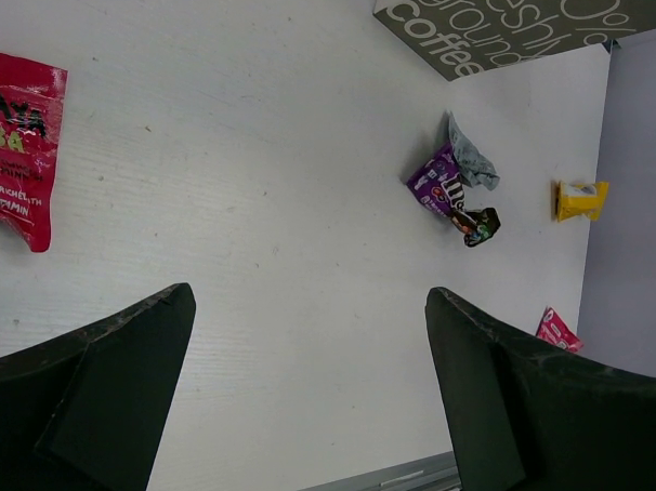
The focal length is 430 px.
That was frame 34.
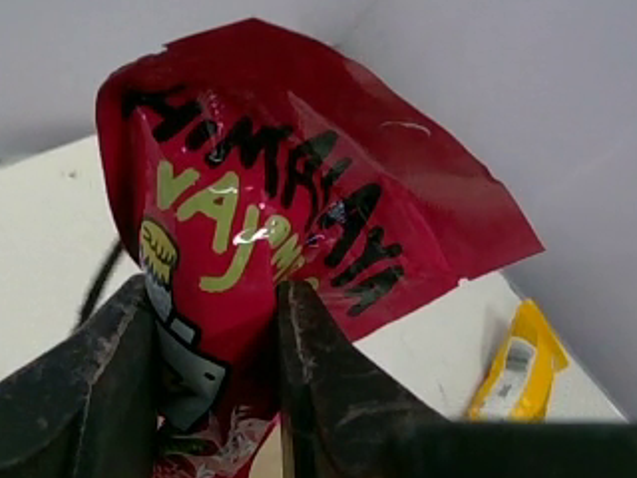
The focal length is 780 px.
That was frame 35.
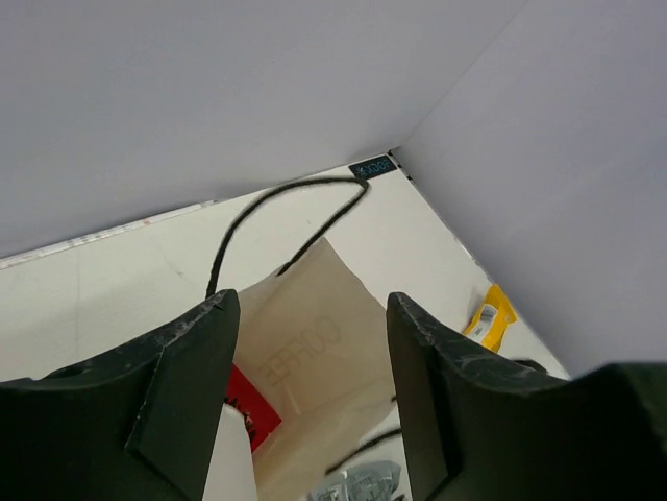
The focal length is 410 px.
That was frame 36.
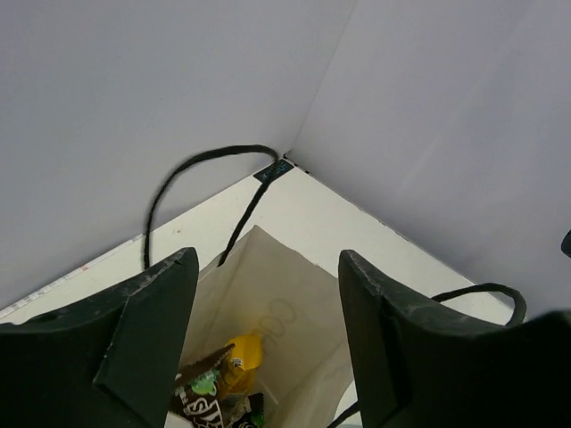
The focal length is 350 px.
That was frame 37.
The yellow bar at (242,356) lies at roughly 10.3 inches from the camera.
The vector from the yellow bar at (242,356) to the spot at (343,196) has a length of 21.4 inches.
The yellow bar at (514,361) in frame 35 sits 24.7 inches from the camera.
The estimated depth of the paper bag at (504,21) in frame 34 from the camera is 14.4 inches.
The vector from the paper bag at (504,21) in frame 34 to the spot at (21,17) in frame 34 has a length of 14.0 inches.
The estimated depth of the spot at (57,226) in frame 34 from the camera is 9.5 inches.
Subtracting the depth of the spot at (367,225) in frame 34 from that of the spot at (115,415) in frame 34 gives -12.1 inches.
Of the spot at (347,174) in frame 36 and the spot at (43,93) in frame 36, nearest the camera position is the spot at (43,93) in frame 36.
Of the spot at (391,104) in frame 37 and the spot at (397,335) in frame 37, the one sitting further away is the spot at (391,104) in frame 37.
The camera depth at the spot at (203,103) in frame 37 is 16.8 inches.
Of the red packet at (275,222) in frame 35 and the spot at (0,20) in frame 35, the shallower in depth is the red packet at (275,222) in frame 35.
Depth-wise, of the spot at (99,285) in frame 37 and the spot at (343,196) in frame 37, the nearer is the spot at (99,285) in frame 37.
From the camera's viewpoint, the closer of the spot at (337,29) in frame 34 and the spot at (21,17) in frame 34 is the spot at (21,17) in frame 34.
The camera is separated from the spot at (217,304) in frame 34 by 12.1 inches.
